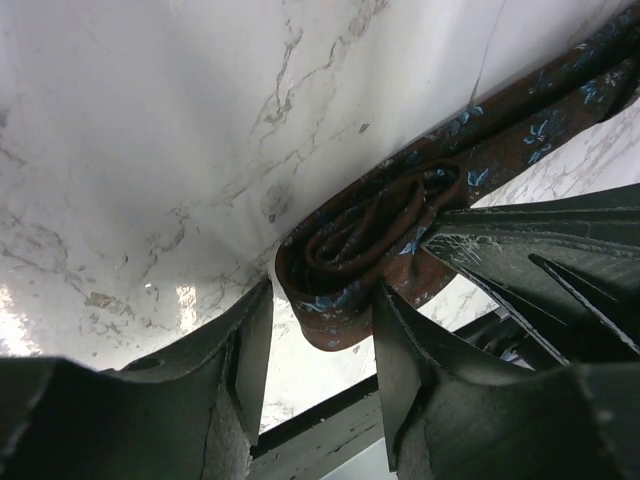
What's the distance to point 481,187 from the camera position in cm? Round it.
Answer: 17 cm
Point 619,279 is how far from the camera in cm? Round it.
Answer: 12 cm
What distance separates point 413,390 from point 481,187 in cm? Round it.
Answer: 12 cm
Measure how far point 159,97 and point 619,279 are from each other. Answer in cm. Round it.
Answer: 14 cm
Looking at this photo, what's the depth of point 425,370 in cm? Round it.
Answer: 7 cm
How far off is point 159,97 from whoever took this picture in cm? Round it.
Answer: 9 cm
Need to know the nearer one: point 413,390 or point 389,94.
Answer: Point 413,390
